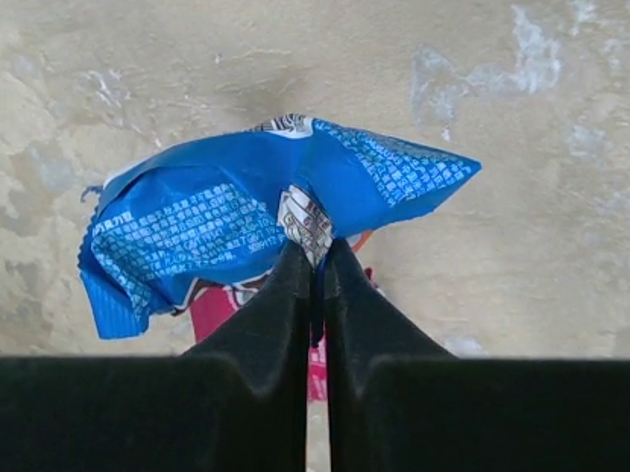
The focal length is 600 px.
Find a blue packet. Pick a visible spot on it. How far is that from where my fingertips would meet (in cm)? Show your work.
Where the fingertips would meet: at (318, 250), depth ≈ 15.0 cm
Blue packet: at (207, 210), depth ≈ 14.3 cm
Ahead = object depth - fingertip depth = 14.3 - 15.0 = -0.7 cm
Right of the fingertips ≈ -2.6 cm
Down from the fingertips ≈ -1.0 cm
Straight-line distance = √(ahead² + right² + down²) = √((-0.7)² + (-2.6)² + (-1.0)²) = 2.9 cm
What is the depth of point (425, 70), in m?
0.23
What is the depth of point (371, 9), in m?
0.22
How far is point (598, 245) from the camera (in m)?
0.24
